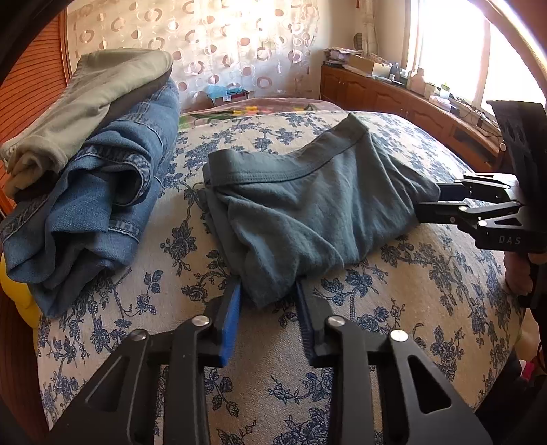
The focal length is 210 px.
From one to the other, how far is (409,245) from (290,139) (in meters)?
0.203

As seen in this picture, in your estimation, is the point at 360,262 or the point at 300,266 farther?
the point at 360,262

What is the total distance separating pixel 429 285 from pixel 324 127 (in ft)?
0.917

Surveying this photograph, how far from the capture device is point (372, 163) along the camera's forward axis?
0.556 ft

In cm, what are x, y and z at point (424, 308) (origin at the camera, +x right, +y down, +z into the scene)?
(11.5, 5.7, 11.8)

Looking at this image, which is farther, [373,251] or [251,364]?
[373,251]

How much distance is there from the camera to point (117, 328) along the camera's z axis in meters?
0.107

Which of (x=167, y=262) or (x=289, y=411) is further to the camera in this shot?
(x=167, y=262)

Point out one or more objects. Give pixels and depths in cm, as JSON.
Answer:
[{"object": "jeans", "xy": [102, 191], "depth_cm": 10.5}, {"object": "pants", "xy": [301, 205], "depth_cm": 14.4}]

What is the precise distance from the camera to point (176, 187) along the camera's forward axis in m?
0.203

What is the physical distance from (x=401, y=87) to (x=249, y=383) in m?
1.931

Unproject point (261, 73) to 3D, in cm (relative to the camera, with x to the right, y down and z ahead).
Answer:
(-6.5, -147.5, 158.0)

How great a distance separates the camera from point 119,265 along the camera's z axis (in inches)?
4.89

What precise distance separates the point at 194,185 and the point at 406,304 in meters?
0.217

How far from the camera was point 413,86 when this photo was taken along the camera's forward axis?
43.53 inches

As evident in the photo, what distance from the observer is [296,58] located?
1.526m

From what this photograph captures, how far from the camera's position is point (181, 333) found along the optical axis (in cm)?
6.8

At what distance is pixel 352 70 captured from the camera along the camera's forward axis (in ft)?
4.532
